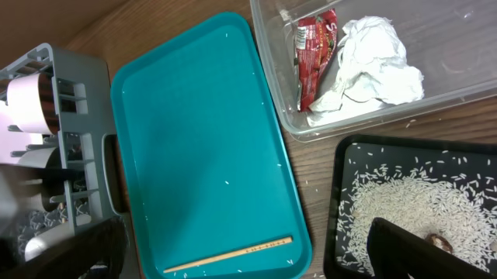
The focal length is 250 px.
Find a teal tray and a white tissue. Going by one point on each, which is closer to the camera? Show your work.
Teal tray: pixel (199, 134), depth ≈ 42.1 cm
White tissue: pixel (377, 76), depth ≈ 29.4 cm
Comparison: 29.4 < 42.1
Closer to the camera: white tissue
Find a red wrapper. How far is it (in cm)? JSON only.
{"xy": [316, 28], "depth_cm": 33.1}
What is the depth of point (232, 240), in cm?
38.9
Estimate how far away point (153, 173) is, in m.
0.457
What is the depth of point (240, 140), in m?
0.390
